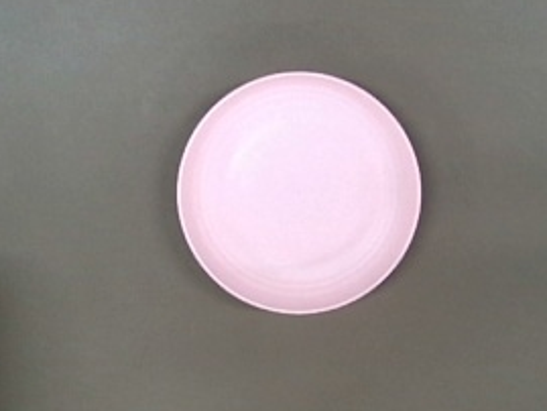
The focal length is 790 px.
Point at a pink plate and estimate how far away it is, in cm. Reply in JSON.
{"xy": [297, 175], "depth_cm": 66.6}
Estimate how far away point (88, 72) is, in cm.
65.8
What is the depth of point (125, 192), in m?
0.67
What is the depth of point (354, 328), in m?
0.69
